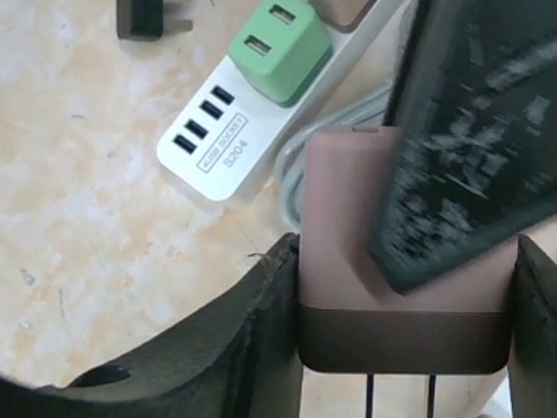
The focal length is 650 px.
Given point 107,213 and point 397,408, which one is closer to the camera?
point 397,408

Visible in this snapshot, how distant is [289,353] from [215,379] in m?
0.040

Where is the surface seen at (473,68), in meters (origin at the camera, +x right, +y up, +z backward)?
(0.028, 0.021, -0.091)

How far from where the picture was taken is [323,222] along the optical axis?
0.388 feet

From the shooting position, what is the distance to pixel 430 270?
10.2 cm

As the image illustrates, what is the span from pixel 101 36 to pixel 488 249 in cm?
34.1

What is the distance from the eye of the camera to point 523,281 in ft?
0.371

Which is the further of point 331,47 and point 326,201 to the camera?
point 331,47

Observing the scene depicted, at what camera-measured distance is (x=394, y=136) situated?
0.383 ft

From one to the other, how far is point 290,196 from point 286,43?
0.077m

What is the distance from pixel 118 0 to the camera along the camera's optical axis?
375 mm

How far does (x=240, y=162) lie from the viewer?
0.334m

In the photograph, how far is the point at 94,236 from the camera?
14.95 inches

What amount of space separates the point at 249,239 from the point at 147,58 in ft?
0.398

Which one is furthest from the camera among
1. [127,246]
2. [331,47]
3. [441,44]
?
[127,246]

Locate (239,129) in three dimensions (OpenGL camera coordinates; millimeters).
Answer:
(-18, 40, -336)

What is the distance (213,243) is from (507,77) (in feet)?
0.931

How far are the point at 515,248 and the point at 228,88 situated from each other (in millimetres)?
241

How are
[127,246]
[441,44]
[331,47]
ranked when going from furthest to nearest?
[127,246]
[331,47]
[441,44]

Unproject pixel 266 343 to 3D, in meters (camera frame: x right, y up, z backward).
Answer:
(-0.001, -0.020, -0.100)

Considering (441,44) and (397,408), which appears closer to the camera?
(441,44)

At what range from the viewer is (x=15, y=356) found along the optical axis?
1.249ft

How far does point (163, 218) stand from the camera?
1.221ft
